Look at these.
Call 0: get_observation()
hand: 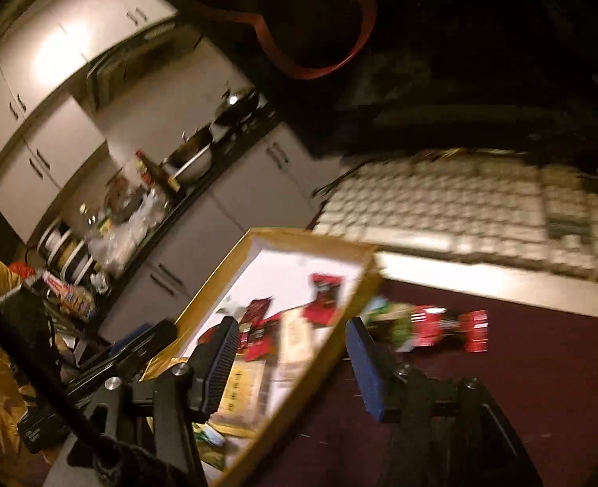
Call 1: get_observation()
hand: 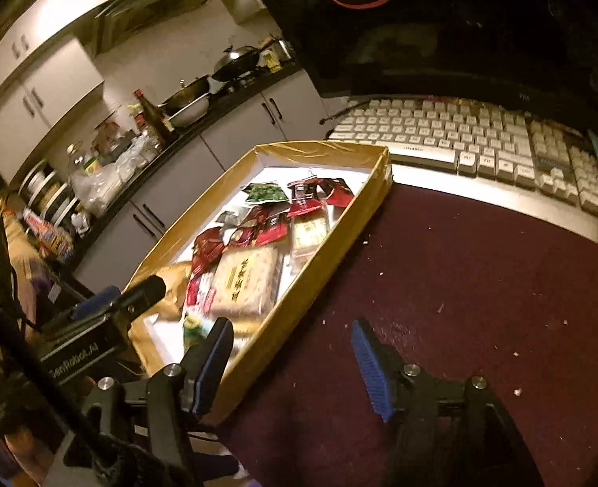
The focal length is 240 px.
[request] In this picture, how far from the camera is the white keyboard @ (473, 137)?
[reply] roughly 21 cm
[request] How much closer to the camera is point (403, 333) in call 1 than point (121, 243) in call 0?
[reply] 61 cm
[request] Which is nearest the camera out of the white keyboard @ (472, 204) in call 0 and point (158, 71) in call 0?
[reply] the white keyboard @ (472, 204) in call 0
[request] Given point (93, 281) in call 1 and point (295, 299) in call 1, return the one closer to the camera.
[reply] point (295, 299) in call 1
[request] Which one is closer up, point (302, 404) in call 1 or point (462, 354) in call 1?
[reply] point (462, 354) in call 1
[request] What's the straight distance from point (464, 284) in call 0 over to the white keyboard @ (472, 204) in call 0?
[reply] roughly 8 cm
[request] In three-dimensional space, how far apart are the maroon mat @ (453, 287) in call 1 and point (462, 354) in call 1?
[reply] roughly 5 cm
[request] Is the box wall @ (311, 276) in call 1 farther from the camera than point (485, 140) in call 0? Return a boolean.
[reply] false
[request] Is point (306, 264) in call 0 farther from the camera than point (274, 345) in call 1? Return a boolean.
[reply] true
